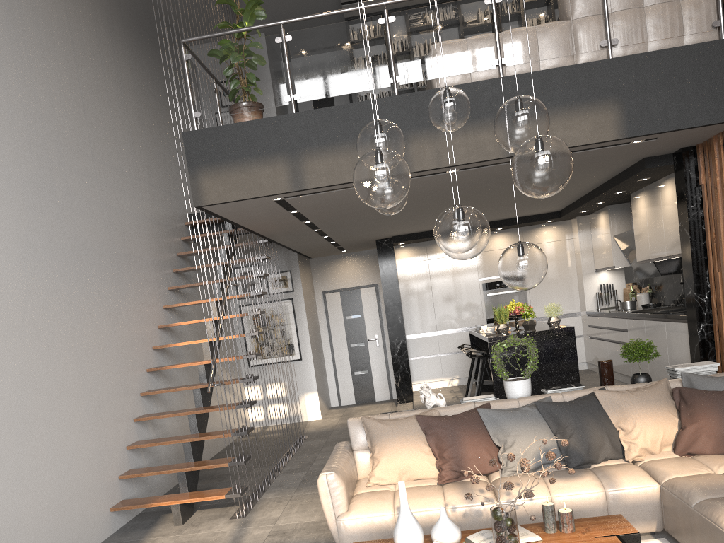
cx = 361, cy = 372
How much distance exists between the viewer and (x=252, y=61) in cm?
498

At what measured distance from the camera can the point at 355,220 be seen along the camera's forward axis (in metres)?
7.05

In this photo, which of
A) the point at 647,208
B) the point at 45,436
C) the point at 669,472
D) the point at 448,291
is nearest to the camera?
the point at 669,472

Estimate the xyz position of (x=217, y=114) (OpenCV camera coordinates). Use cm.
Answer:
(-118, -211, 505)

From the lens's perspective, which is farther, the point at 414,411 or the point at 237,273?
the point at 237,273

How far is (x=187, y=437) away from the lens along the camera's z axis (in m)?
5.88

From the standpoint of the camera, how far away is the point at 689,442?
4.08m

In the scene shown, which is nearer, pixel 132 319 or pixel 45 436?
pixel 45 436

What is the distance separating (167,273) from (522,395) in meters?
4.60

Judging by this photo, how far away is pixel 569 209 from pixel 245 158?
510 cm

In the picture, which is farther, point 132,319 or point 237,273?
point 237,273

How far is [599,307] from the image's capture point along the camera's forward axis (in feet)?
29.9

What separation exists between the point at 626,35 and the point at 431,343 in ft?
18.1

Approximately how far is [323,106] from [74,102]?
18.2 feet

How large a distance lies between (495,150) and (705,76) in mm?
1629

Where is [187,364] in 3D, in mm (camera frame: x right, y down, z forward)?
(-1823, -81, 6446)

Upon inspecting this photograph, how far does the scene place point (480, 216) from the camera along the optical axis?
8.81 feet

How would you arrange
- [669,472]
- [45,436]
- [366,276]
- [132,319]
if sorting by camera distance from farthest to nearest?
[366,276] > [132,319] > [45,436] > [669,472]

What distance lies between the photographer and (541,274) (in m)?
2.97

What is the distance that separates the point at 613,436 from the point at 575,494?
665 mm

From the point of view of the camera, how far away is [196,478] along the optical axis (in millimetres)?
5811

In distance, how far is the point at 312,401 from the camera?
32.4 ft

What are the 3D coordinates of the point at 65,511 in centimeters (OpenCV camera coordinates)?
(-228, 107, 476)
